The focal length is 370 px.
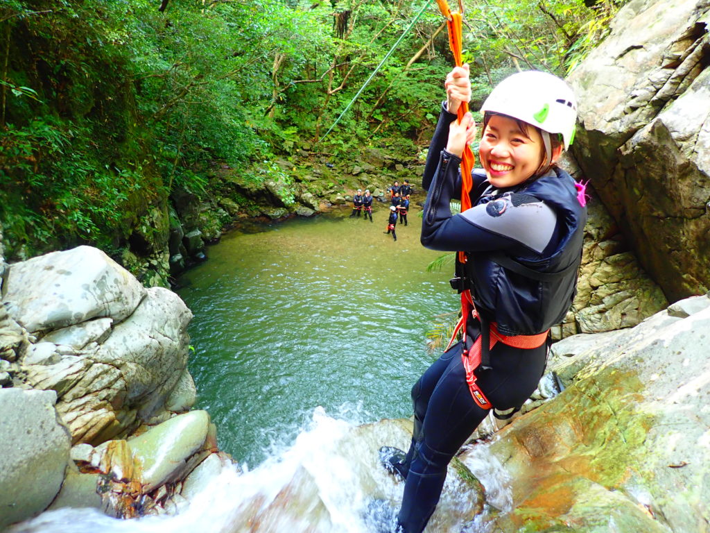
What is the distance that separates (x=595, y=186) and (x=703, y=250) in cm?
198

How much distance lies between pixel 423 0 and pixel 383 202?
8.90m

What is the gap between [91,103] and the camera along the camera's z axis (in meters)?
5.97

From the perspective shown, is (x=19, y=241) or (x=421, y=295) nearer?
(x=19, y=241)

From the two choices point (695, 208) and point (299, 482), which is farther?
point (695, 208)

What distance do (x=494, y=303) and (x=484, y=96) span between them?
1185 centimetres

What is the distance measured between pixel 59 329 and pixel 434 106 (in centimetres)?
2418

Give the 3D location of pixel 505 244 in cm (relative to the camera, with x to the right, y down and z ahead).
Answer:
(61, -9, 149)

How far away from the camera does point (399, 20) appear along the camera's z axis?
1842 centimetres

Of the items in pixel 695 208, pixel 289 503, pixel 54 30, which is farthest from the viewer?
pixel 54 30

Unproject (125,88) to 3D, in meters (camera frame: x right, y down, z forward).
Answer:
(-4.29, -3.33, 6.88)

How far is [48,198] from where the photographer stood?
482cm

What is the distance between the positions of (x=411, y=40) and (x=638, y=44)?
68.2 ft

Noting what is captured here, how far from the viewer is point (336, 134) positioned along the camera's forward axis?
22.0 m

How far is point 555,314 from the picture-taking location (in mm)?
1649

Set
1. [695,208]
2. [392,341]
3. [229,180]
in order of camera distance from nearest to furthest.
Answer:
1. [695,208]
2. [392,341]
3. [229,180]

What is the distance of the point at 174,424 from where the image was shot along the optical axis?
3.95 m

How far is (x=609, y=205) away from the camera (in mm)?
5441

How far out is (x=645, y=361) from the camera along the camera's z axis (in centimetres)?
270

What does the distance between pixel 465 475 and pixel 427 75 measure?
917 inches

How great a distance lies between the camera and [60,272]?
147 inches

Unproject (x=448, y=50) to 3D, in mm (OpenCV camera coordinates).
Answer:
(6058, -14029, 23859)

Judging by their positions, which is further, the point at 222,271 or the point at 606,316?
the point at 222,271
